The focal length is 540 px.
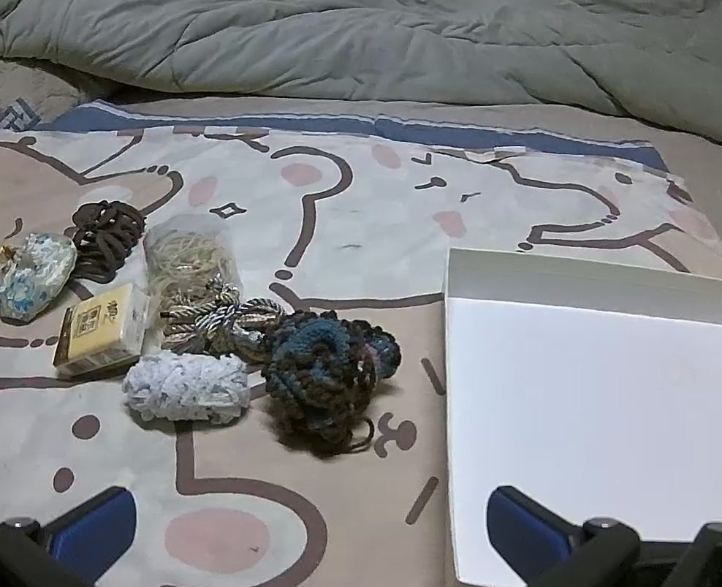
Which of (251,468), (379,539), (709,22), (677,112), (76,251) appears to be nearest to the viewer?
(379,539)

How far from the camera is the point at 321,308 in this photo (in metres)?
0.439

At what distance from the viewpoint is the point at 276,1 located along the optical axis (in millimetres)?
809

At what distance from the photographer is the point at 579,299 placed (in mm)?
447

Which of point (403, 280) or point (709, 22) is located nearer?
point (403, 280)

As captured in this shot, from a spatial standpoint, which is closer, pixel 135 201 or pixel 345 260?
pixel 345 260

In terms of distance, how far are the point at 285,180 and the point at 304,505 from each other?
0.365 m

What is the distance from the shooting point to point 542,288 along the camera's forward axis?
1.458 feet

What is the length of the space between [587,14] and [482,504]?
888 mm

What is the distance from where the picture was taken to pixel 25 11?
63.6 centimetres

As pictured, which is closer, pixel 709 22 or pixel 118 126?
pixel 118 126

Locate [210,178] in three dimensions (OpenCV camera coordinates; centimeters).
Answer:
(-16.1, -12.9, 57.1)

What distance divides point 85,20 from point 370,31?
0.433m

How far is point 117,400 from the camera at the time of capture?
0.354 metres

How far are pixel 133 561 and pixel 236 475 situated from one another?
85 mm

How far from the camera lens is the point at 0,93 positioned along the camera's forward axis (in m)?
0.656

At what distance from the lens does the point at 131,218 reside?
0.492 metres

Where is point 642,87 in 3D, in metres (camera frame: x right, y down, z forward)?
(0.472, -0.354, 0.778)

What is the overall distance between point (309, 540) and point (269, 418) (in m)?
0.093

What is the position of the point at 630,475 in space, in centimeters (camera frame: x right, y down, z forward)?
(18.9, 11.9, 32.9)

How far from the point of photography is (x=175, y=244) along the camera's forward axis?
442mm

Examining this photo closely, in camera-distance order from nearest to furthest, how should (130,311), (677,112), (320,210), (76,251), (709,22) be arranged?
(130,311) → (76,251) → (320,210) → (677,112) → (709,22)

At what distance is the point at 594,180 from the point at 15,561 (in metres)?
0.664
